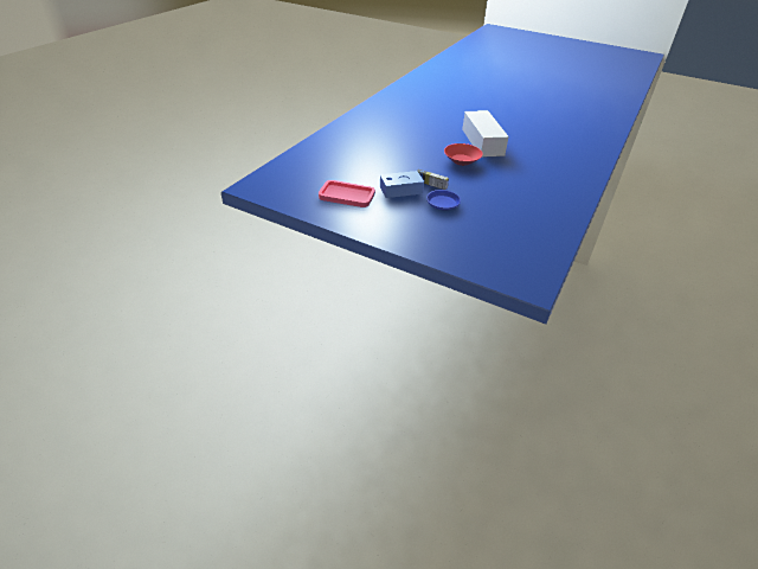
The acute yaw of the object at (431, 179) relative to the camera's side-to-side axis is 29 deg.
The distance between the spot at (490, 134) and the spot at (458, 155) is 8.4 centimetres.
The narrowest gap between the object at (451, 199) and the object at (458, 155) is 11.1 centimetres.
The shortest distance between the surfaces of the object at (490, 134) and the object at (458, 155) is 0.9 centimetres.
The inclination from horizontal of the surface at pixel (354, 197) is 6 deg.
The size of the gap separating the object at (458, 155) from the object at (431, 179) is 7.9 centimetres.
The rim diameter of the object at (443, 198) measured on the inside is 6.2 centimetres.
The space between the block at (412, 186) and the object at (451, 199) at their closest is 1.8 centimetres.
